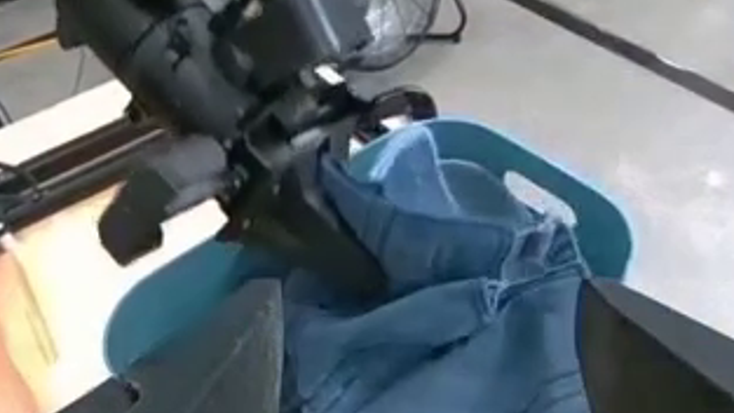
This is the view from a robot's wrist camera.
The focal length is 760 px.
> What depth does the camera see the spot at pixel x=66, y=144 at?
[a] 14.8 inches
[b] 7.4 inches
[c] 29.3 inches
c
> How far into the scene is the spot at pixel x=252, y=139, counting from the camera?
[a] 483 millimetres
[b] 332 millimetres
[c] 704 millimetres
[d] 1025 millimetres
b
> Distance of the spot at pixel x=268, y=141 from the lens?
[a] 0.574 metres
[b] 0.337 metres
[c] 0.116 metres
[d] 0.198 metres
b
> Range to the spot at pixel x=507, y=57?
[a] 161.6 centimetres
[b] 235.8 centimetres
b
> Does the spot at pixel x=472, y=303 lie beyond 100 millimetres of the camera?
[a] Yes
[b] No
a
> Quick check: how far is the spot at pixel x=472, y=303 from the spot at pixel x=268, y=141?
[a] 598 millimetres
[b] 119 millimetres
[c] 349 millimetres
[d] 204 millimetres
b
